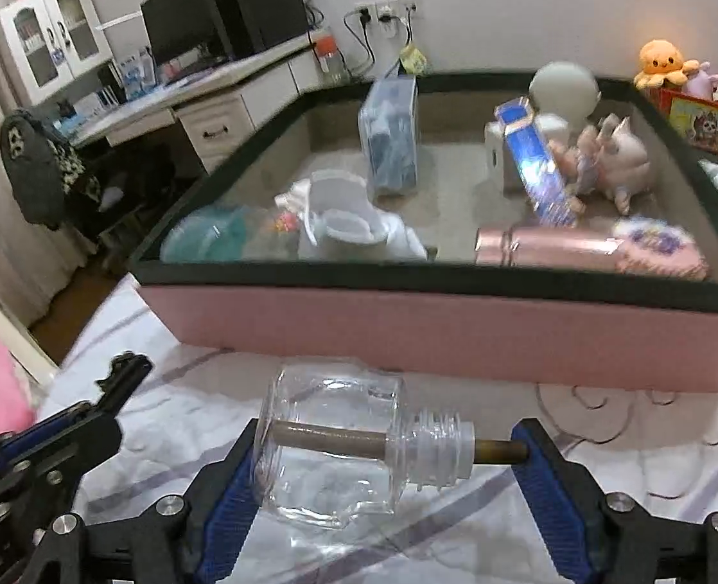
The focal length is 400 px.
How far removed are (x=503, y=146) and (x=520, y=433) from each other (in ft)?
0.543

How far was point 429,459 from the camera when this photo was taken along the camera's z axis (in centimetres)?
9.4

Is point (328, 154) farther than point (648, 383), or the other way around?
point (328, 154)

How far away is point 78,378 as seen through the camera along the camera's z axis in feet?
0.696

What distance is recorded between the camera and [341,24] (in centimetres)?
117.7

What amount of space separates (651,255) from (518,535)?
0.400 feet

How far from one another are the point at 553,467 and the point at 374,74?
1451mm

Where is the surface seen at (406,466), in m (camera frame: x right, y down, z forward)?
(0.012, 0.045, 0.095)

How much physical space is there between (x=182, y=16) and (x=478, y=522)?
1.778 m

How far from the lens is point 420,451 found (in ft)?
0.310

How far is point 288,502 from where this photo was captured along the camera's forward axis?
0.315ft

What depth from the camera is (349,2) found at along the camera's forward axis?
111.0 cm

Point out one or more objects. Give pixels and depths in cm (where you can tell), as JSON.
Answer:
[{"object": "orange plush octopus", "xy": [663, 60], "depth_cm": 66.7}, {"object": "clear glass bottle", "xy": [334, 450]}, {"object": "wide pink box", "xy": [463, 333], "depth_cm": 13.3}]

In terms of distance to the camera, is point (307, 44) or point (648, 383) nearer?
point (648, 383)

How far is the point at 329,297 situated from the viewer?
140 mm

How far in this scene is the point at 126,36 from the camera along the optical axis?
1.561 m

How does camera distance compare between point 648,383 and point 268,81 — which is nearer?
point 648,383

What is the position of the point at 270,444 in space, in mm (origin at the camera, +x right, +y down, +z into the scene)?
(-24, 41, 100)
